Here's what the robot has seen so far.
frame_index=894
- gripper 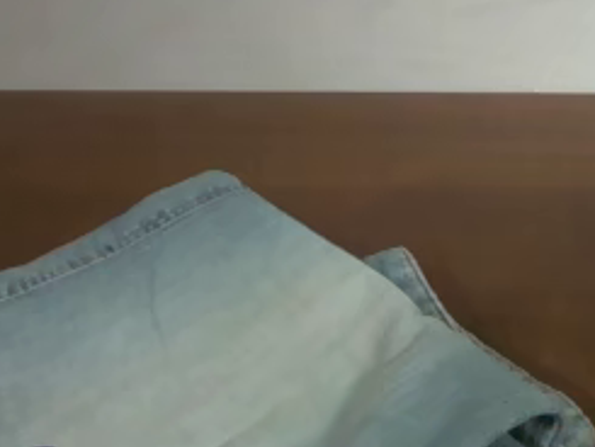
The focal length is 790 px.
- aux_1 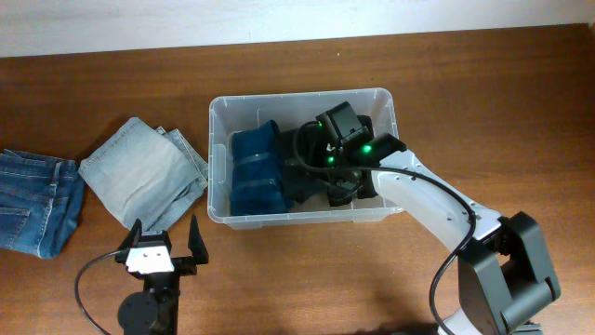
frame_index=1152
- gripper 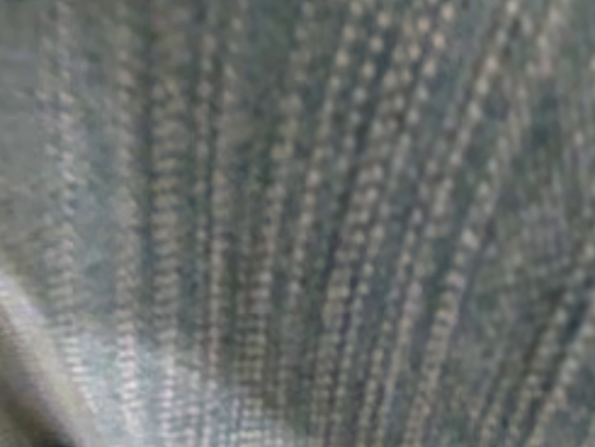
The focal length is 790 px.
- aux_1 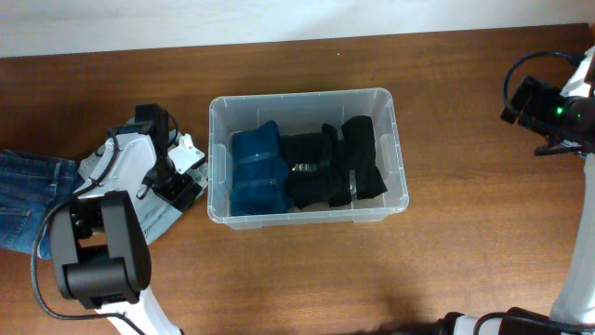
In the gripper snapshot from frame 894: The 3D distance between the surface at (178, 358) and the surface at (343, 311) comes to 0.068m.
